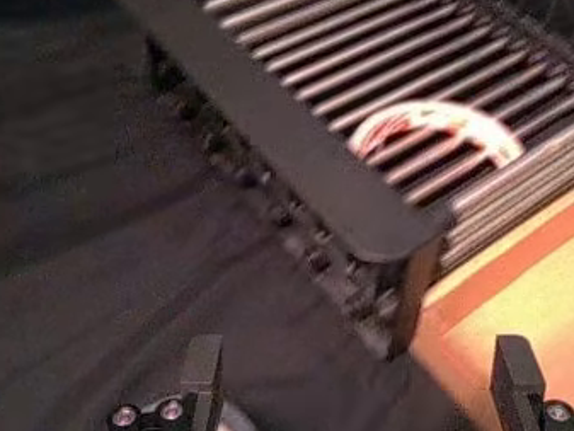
the spot at pixel (264,104) range from camera:
27.6 cm
the spot at pixel (74,360) or the spot at pixel (394,143) farther away:
The spot at pixel (394,143)
front-most of the spot at pixel (227,109), the spot at pixel (40,58):
The spot at pixel (227,109)
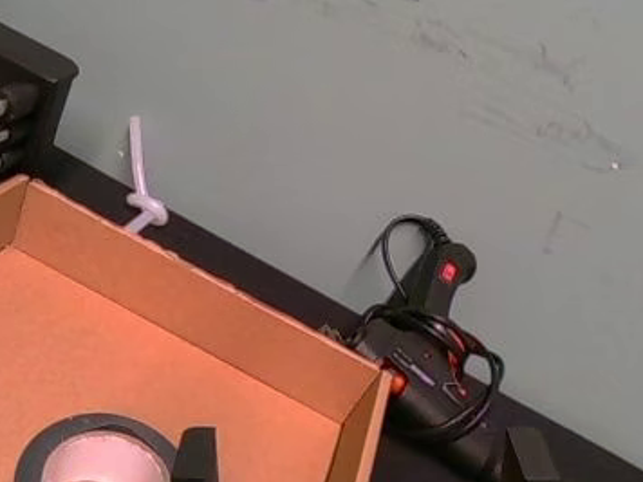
the spot at pixel (499,121) range from camera:
38.0 cm
the spot at pixel (197,441) or the spot at pixel (239,367) farther away:
The spot at pixel (239,367)
